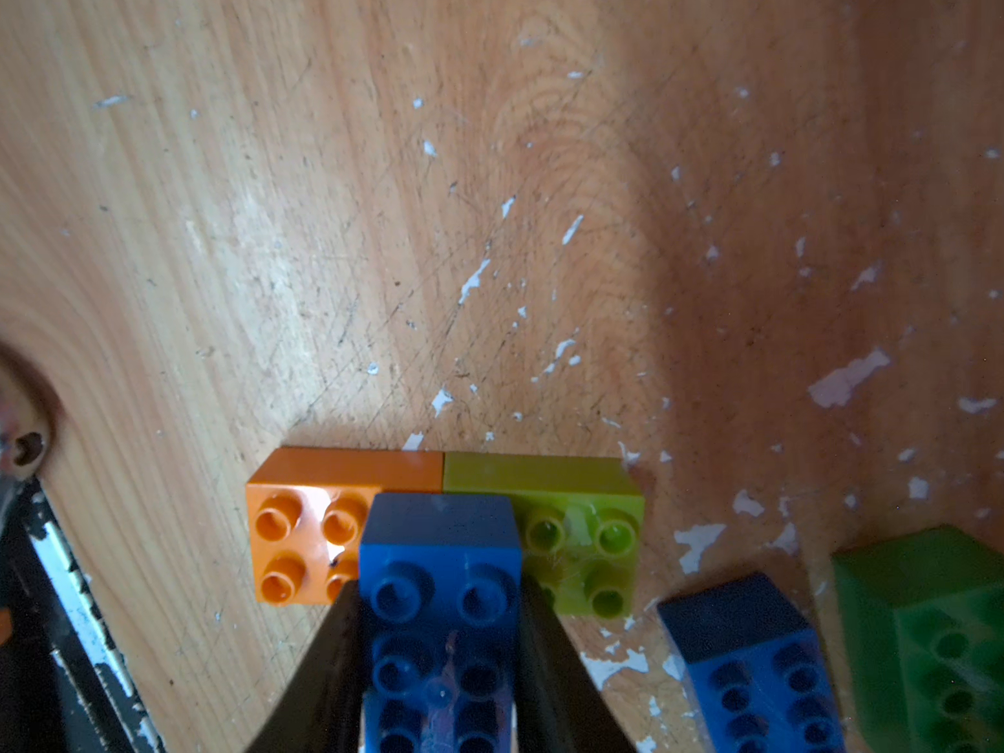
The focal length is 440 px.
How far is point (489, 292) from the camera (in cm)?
11.3
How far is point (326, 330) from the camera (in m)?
0.118
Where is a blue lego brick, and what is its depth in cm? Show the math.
Location: (745, 641)
Edges: (695, 696), (821, 656)
Size in pixels = sqrt((821 - 695)**2 + (696 - 656)**2) = 132 px
Real size ~ 3.2 cm
Distance = focal length * real size / size in pixels = 440 * 3.2 / 132 = 10.7 cm
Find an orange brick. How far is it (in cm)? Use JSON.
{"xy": [313, 490], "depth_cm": 10.8}
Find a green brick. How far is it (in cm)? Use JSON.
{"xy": [942, 619], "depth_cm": 10.3}
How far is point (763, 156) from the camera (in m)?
0.103
